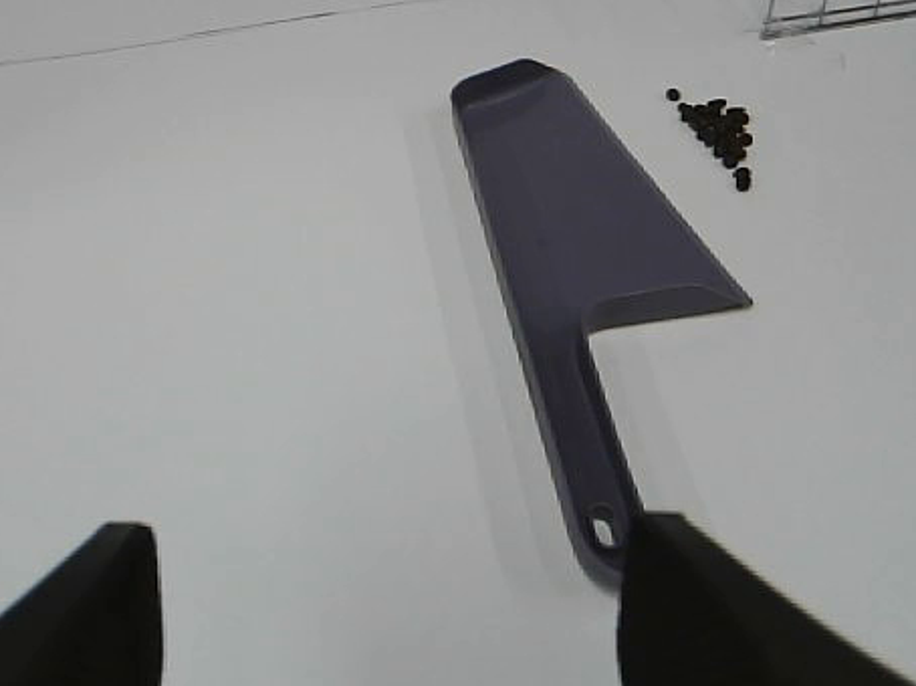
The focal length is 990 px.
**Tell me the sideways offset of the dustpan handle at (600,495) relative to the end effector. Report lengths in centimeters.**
right by 9.0 cm

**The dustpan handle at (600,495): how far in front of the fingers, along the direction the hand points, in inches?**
9.6 in

